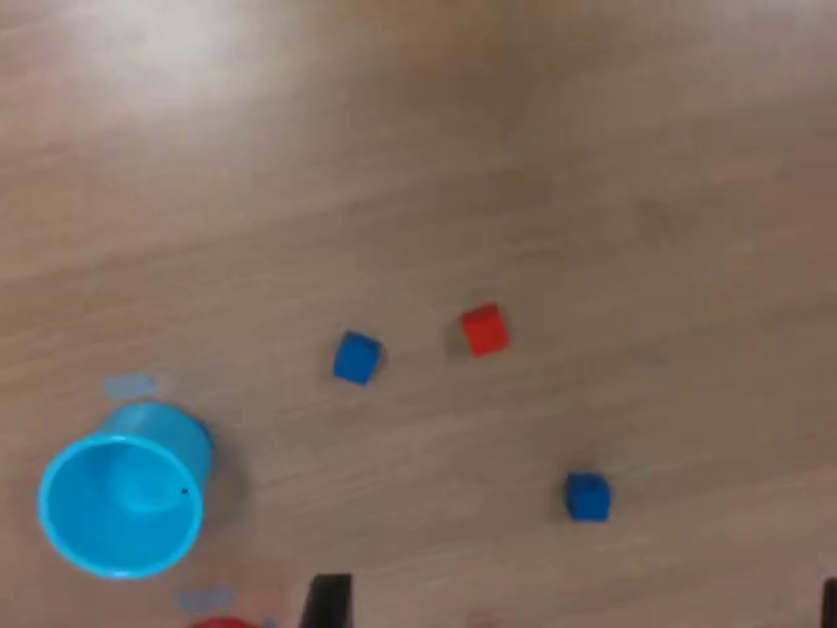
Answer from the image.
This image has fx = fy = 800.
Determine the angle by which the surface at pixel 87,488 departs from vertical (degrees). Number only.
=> 14
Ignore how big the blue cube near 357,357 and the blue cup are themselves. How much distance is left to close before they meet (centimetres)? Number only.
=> 10
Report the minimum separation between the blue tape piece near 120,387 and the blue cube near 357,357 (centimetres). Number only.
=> 13
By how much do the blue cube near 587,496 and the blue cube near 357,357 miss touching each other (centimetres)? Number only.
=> 17
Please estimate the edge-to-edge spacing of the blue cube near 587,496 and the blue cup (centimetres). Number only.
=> 25
